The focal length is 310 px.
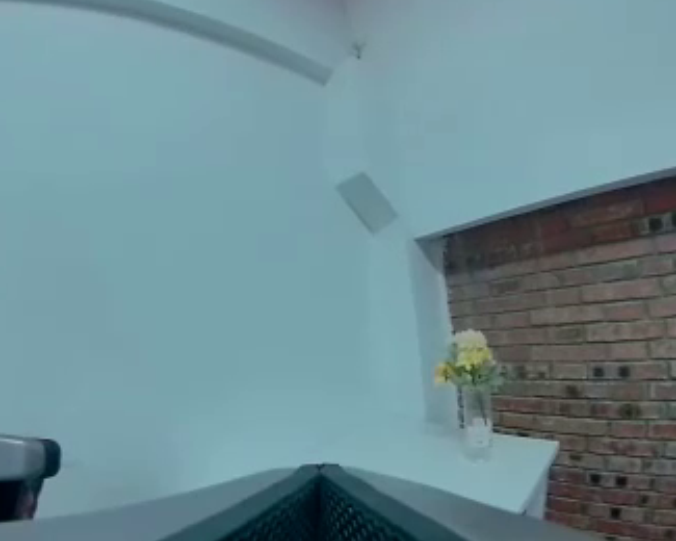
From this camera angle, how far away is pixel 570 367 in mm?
765

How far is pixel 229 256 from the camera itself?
30.14 inches

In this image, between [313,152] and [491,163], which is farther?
[313,152]

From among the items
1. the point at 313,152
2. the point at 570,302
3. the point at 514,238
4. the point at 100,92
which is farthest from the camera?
the point at 313,152

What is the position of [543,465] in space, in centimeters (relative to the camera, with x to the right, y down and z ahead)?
(48.1, 43.5, 56.6)

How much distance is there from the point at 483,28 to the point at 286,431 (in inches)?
52.27

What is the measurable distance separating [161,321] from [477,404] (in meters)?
0.743

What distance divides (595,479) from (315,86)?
5.284ft

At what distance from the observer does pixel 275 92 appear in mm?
965

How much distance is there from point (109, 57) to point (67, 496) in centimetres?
102.0

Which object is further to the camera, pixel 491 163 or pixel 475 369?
pixel 491 163

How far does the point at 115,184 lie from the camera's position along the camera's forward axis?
60.2 centimetres

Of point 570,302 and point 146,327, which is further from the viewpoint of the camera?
point 570,302

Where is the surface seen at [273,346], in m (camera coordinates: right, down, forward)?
(-0.171, 0.200, 0.797)

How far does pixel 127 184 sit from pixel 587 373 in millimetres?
1283

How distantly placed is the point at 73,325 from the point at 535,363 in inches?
47.21

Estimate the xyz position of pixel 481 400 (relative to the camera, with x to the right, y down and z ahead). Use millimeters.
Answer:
(333, 293, 647)

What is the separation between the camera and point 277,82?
98.1 cm

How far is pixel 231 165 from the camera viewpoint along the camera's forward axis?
32.05 inches

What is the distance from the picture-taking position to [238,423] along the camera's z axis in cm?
68.7

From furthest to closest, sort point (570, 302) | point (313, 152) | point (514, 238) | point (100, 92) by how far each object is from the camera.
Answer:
point (313, 152) > point (514, 238) > point (570, 302) > point (100, 92)

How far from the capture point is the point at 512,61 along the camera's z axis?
29.73 inches

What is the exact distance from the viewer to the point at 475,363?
2.088 ft
